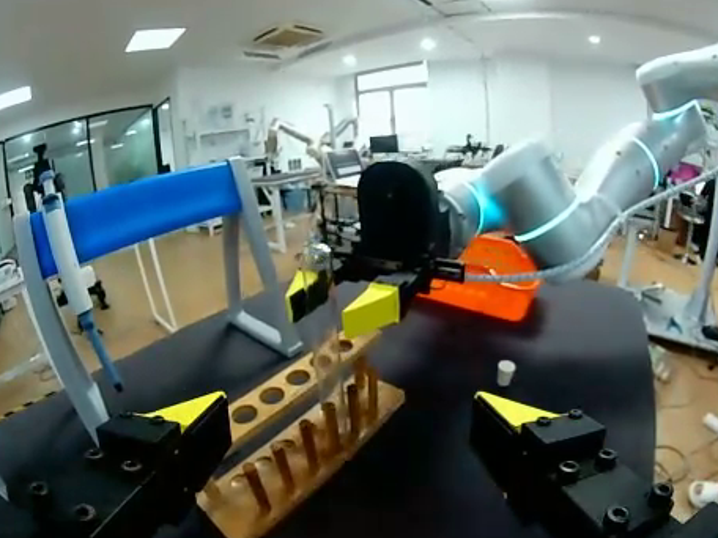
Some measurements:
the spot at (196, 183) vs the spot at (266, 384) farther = spot at (196, 183)
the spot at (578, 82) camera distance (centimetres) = 352
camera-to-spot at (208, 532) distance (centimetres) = 20
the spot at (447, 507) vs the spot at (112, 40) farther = spot at (112, 40)
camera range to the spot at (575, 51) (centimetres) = 324
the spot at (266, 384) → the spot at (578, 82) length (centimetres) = 542
